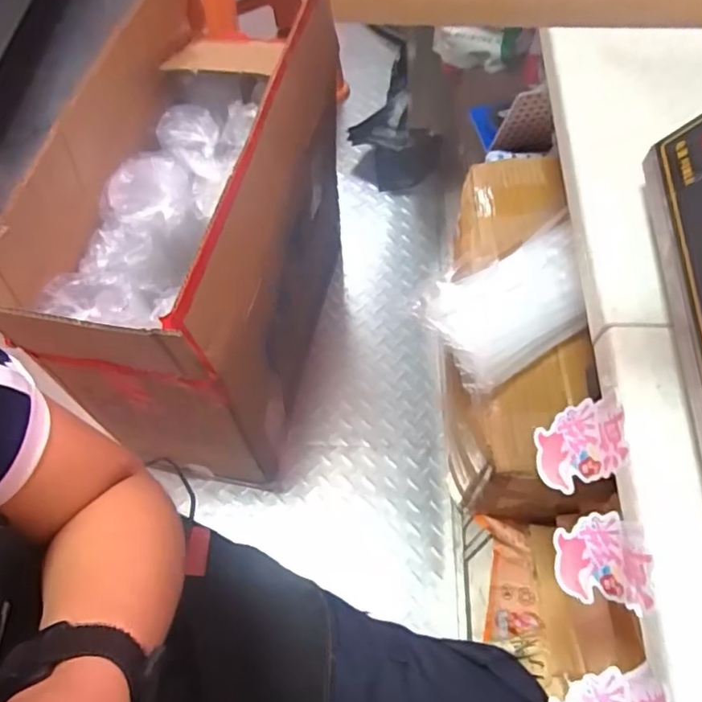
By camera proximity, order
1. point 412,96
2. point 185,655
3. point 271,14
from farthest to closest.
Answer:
1. point 271,14
2. point 412,96
3. point 185,655

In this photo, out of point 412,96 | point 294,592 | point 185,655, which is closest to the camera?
point 185,655

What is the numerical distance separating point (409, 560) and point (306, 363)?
47.3cm

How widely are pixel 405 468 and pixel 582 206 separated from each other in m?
0.793

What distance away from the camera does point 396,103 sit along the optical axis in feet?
5.047

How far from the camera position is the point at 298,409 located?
48.37 inches

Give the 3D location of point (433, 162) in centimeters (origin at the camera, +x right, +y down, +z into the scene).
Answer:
(19.6, -45.2, 142.3)

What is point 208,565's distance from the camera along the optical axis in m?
0.494

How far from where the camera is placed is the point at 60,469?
12.02 inches

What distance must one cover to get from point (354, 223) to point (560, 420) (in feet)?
3.744

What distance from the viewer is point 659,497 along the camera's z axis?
312 mm

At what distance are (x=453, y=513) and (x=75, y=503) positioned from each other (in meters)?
0.845

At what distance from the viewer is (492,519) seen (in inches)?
25.46

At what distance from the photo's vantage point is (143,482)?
0.349 m

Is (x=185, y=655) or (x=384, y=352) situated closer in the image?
(x=185, y=655)

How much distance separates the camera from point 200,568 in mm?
485

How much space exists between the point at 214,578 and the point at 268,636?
0.067m

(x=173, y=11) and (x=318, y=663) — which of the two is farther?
(x=173, y=11)

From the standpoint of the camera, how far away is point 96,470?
1.080ft

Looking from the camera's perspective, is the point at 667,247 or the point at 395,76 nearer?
the point at 667,247

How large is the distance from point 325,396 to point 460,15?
1072 mm

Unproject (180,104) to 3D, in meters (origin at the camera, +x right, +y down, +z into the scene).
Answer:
(-0.284, -0.406, 0.947)

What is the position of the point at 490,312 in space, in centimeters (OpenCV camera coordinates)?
(11.9, -3.2, 50.8)
